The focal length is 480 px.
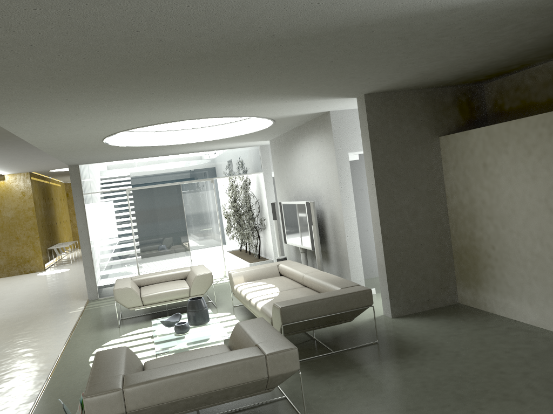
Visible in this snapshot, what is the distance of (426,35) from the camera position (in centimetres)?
349

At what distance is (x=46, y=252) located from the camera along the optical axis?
16612 mm

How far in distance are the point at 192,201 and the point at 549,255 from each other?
701cm

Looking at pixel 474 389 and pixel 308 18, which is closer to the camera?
pixel 308 18

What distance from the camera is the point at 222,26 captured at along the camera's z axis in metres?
2.73

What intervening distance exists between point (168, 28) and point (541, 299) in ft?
14.1

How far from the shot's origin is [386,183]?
573 cm

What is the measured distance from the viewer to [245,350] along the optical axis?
3.55 metres

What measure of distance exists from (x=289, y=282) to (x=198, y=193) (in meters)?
4.17

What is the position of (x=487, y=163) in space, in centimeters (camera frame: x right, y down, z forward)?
(229, -47, 519)

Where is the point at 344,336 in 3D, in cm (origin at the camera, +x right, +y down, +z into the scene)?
(76, 144, 534)

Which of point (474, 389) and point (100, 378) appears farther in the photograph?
point (474, 389)

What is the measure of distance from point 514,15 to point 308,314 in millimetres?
3107

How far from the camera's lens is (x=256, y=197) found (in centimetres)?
1139

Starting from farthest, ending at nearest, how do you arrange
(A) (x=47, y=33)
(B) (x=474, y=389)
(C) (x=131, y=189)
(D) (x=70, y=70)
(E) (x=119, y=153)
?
(C) (x=131, y=189)
(E) (x=119, y=153)
(B) (x=474, y=389)
(D) (x=70, y=70)
(A) (x=47, y=33)

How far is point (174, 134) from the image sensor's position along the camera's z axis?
26.7 feet

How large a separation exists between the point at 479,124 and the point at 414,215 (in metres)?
1.50

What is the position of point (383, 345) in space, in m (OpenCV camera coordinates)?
(1.09, 1.42, 4.90)

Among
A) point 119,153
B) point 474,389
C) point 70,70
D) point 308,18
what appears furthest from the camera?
point 119,153

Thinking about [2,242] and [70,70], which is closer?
[70,70]

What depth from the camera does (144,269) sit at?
9758mm

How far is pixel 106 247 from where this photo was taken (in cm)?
959

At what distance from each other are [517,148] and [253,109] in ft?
9.49
